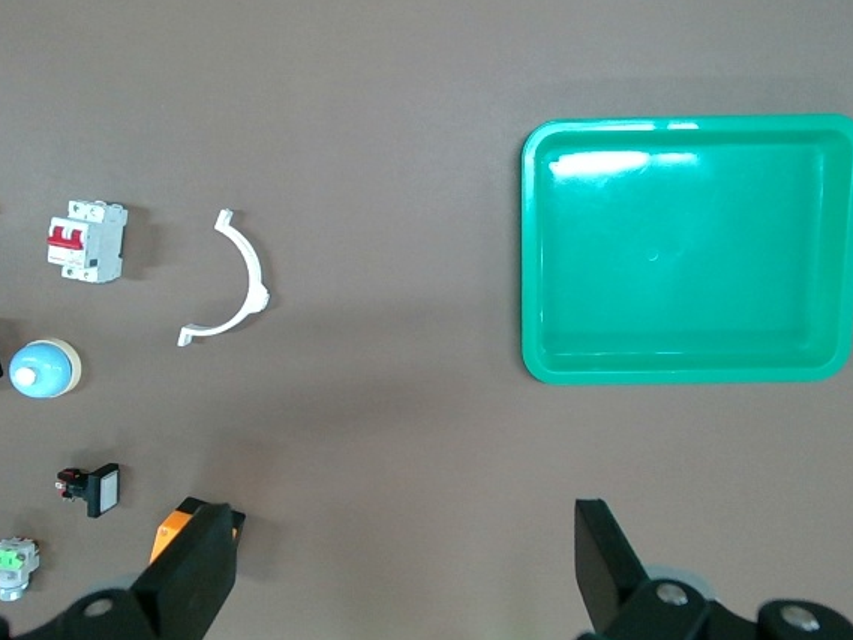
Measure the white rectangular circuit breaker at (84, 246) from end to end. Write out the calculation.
Physical size ≈ 7.8 cm
Edges: (81, 280), (89, 201)
Size in the image = sqrt((89 - 81)^2 + (280 - 201)^2) = 79 px
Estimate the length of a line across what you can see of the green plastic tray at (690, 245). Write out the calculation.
Physical size ≈ 26.1 cm
Edges: (694, 117), (694, 381)
Size in the image = 381 - 117 = 264 px
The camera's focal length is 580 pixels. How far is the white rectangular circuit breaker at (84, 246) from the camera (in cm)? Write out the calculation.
Depth = focal length * physical size / size in the image = 580 * 7.8 / 79 = 57.3 cm
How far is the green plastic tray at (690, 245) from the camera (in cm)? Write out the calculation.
Depth = focal length * physical size / size in the image = 580 * 26.1 / 264 = 57.3 cm
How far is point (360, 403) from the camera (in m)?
0.63
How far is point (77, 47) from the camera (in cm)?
58.4
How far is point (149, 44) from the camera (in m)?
0.58
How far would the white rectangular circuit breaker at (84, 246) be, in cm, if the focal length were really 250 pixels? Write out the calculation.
Depth = focal length * physical size / size in the image = 250 * 7.8 / 79 = 24.7 cm
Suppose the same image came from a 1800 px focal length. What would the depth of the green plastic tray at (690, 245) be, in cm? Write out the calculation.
Depth = focal length * physical size / size in the image = 1800 * 26.1 / 264 = 178.0 cm
